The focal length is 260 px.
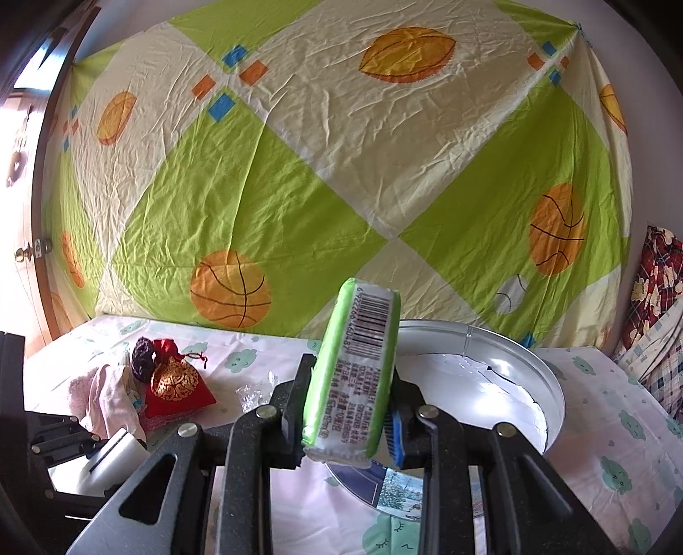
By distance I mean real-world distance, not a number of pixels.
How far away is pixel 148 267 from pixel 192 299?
4.52 inches

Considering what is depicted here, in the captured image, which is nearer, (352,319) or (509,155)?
(352,319)

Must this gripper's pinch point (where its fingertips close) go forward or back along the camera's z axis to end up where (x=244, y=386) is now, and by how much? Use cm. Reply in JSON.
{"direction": "forward", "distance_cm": 18.0}

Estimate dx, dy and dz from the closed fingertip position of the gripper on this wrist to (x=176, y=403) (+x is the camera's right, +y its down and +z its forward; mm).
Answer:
(-181, 81, 92)

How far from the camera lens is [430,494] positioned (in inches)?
1.86

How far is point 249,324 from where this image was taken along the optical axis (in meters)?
0.435

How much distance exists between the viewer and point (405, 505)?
138 millimetres

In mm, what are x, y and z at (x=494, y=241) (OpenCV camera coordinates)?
(235, -81, 357)

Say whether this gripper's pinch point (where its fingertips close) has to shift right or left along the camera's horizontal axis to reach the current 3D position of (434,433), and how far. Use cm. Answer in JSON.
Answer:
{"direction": "right", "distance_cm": 2.6}

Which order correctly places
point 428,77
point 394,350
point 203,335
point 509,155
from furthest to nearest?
1. point 203,335
2. point 509,155
3. point 428,77
4. point 394,350

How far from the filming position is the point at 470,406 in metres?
0.272

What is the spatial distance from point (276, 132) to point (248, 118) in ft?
0.175

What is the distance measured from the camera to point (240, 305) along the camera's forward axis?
1.342ft

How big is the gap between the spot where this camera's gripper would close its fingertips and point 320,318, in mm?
300

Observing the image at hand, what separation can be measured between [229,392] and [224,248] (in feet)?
0.678

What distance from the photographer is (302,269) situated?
377 mm

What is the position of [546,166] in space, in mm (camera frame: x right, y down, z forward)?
(332, -210, 298)

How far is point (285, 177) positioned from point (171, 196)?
201mm

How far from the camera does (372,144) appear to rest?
30.4cm

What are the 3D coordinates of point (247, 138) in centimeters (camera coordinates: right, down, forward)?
(-13.8, -22.1, 30.6)

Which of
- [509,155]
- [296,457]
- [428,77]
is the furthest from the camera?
[509,155]

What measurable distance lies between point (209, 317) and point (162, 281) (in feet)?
0.370

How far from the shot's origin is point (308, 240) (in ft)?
1.170

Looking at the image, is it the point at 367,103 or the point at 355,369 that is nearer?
the point at 355,369

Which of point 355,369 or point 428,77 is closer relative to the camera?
point 355,369

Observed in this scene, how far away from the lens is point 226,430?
70 millimetres

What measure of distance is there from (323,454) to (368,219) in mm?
314
